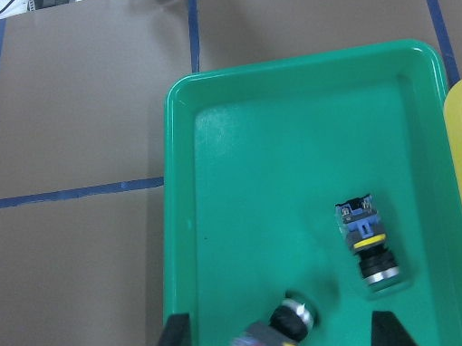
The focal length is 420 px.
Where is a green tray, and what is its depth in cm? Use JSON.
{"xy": [275, 141], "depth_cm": 39.6}
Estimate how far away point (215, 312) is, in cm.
36.2
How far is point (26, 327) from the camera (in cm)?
39.3
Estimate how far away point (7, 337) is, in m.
0.394
